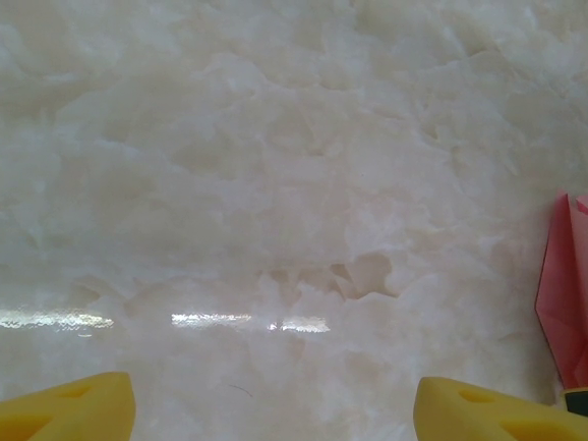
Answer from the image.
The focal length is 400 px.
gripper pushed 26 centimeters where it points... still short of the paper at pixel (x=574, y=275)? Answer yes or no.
no

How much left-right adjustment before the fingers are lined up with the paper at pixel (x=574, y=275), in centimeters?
right 21.2 centimeters

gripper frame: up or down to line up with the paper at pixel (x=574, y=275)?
down

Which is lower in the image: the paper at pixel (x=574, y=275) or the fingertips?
the fingertips

